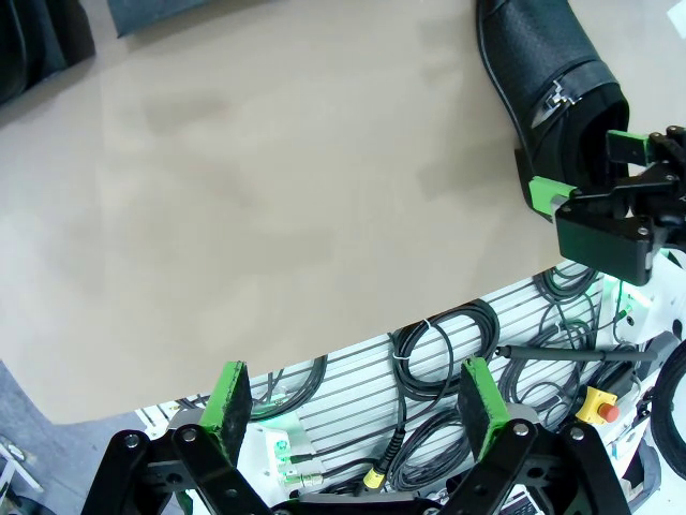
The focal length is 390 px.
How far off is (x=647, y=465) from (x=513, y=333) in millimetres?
1761

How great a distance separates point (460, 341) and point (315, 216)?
1.230 feet

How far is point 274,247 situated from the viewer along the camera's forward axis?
306 mm

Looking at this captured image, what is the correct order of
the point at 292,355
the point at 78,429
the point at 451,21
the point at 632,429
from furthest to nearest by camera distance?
the point at 78,429 > the point at 632,429 > the point at 292,355 > the point at 451,21

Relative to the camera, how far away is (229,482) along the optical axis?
7.7 cm

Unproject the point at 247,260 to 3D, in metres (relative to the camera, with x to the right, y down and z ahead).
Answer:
(-0.077, 0.001, 0.306)

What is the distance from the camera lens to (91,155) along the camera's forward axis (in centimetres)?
24.6

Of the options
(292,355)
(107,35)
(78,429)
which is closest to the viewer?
(107,35)

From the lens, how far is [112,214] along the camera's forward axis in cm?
26.6

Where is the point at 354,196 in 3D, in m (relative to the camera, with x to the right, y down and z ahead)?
(0.009, -0.049, 0.305)

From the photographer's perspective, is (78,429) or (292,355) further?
(78,429)

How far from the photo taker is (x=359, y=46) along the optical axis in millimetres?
260

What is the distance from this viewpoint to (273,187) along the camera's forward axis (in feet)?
0.946

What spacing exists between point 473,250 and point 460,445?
1.693 feet

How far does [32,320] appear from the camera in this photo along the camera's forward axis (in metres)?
0.279

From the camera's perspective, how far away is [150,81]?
23.7cm

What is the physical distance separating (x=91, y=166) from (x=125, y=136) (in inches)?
1.47

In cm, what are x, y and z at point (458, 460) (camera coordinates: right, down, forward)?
(23.5, 40.8, 68.9)

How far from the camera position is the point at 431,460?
2.226 feet

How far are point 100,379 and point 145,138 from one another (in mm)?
235

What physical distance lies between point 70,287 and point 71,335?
0.051 meters

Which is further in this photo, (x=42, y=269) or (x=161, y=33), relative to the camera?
(x=42, y=269)

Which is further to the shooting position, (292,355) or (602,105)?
(292,355)
